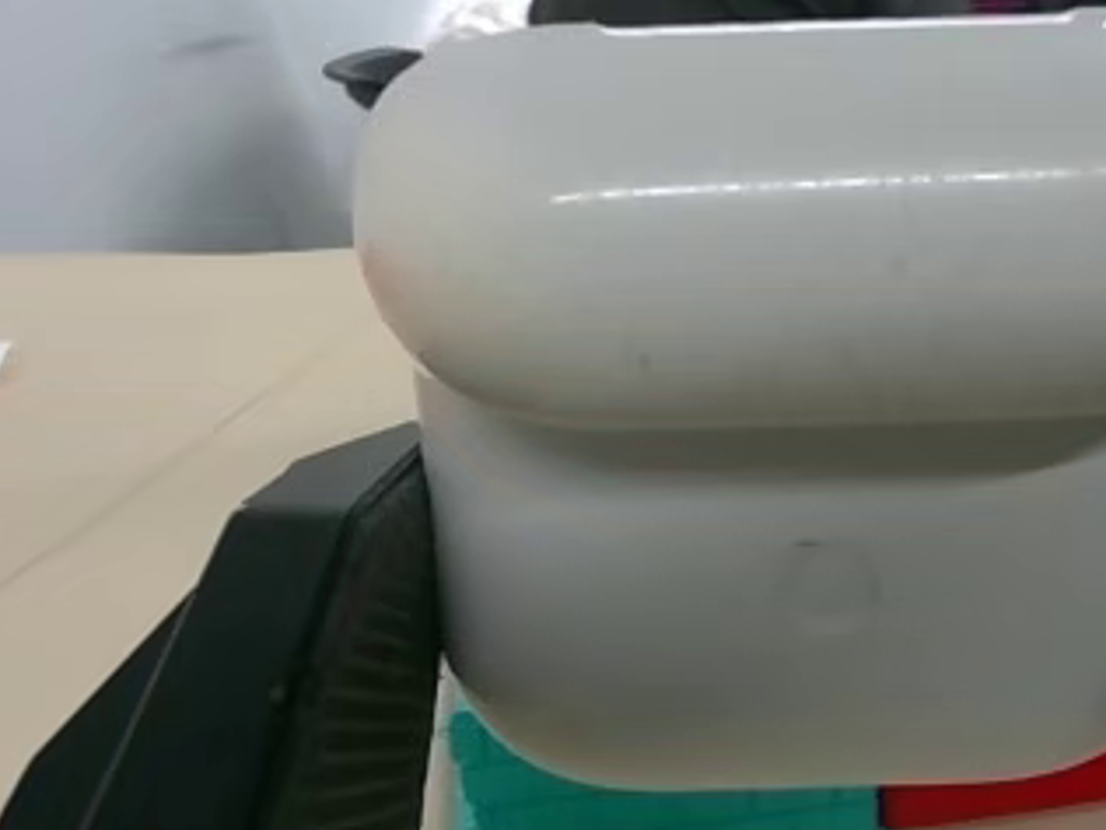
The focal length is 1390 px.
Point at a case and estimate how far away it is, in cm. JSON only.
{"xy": [827, 415], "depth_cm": 7.7}
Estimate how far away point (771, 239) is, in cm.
7.3
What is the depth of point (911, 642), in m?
0.083
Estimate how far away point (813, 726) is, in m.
0.086
